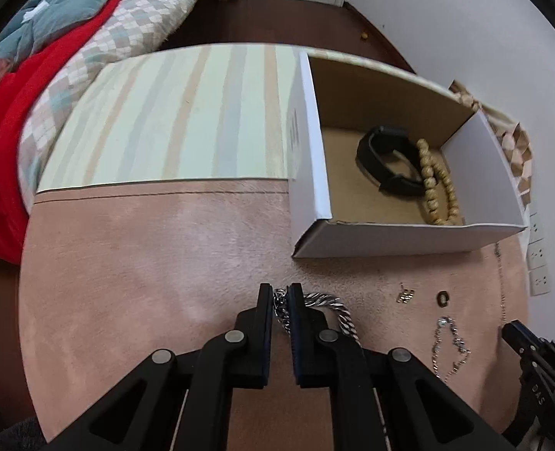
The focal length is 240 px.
Q1. distance the point at 278,82 and the point at 109,317
Measure in millimeters. No need to be exact. Leave out the unit.
A1. 255

Q2. distance the point at 140,210 and the point at 232,342
Measure in millimeters. No need to be exact. Leave out the unit.
A2. 125

Q3. distance the point at 320,299 and the point at 375,231
Measure in millimeters. No need to be exact. Leave out the unit.
A3. 65

Q4. Would the point at 375,231 be more than 60 mm from the camera in this shot? (yes/no)
A4. yes

Q5. distance from camera to the point at 109,317? Measure in millimeters. No need to be exact. Leave out the unit.
A5. 123

